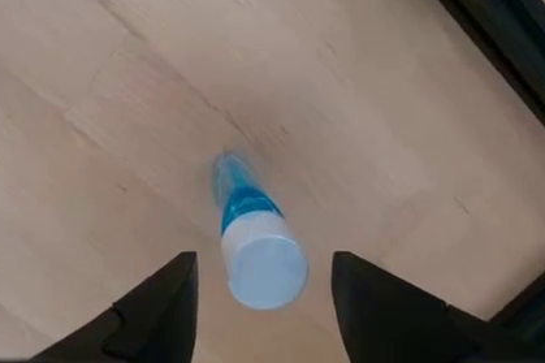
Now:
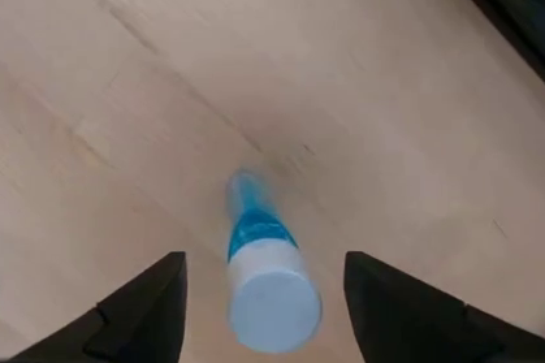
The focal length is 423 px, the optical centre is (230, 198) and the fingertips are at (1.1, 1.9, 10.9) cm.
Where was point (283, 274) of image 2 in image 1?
[272, 239]
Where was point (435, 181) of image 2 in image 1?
[402, 161]
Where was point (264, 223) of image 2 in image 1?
[253, 197]
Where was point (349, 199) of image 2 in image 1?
[326, 177]
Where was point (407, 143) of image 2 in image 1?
[378, 127]
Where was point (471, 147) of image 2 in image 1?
[435, 131]
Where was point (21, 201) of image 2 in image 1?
[13, 185]
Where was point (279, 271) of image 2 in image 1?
[269, 237]
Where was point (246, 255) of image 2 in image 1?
[238, 226]
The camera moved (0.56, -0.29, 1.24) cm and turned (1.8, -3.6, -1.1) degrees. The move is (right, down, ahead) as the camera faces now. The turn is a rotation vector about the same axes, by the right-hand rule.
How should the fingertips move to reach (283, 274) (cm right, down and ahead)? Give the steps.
In image 1: (272, 239)
Lens distortion: small
Without the rotation = (272, 239) rotated by (-1.8, 3.6, 1.1) degrees = (298, 254)
Parallax in y = 254 − 274 = -20 px
Pixels from centre = 254 − 198 = 56 px
Depth = (focal length × move down − pixels from centre × move ahead) ÷ parallax = (423 × (-0.29) − 56 × 1.24) ÷ (-20) = (-122.67 − 69.44) ÷ (-20) = -192.11 ÷ (-20) = 9.6 cm
Right of the camera = (x − centre x) × depth ÷ focal length = (283 − 230) × 9.6 ÷ 423 = 1.2 cm
Down from the camera = (y − centre y) × depth ÷ focal length = (274 − 198) × 9.6 ÷ 423 = 1.7 cm
Offset = (right, down, depth) − fingertips = (1.2, 1.7, 9.6) − (1.1, 1.9, 10.9) = (0.1, -0.2, -1.3) cm
If I closed now, would that point be between the fingertips? yes
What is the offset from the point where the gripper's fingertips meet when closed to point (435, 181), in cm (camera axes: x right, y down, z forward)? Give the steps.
In image 1: (402, 161)
Lens distortion: small
Without the rotation = (402, 161) rotated by (-1.8, 3.6, 1.1) degrees = (434, 177)
Parallax in y = 177 − 181 = -4 px, too small to triangulate
Depth ≈ 17.8 cm
Right of the camera = (x − centre x) × depth ÷ focal length = (435 − 230) × 17.8 ÷ 423 = 8.6 cm
Down from the camera = (y − centre y) × depth ÷ focal length = (181 − 198) × 17.8 ÷ 423 = -0.7 cm
Offset = (right, down, depth) − fingertips = (8.6, -0.7, 17.8) − (1.1, 1.9, 10.9) = (7.5, -2.6, 6.9) cm
If I closed now, would that point be between the fingertips? no
